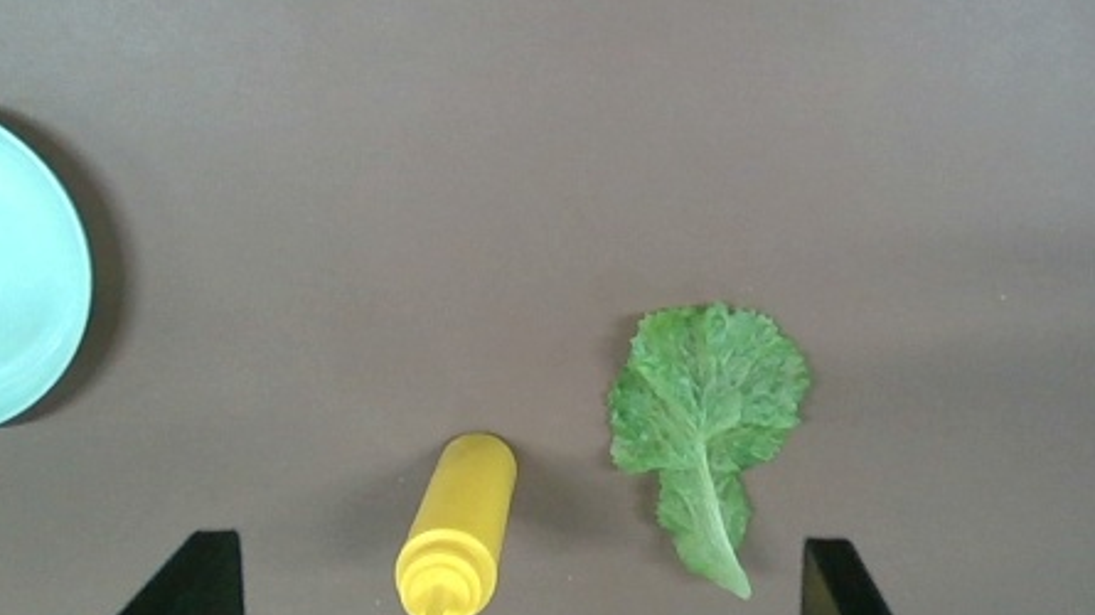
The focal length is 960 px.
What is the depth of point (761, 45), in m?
0.544
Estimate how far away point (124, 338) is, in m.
0.569
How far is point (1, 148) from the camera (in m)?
0.542
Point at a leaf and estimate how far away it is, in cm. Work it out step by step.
Location: (704, 414)
Edges: (668, 534), (733, 309)
Span in the image = √((733 - 668)² + (534 - 309)²) = 234 px
Actual span ≈ 14.0 cm
Distance = focal length × actual span / span in the image = 960 × 14.0 / 234 = 57.4 cm
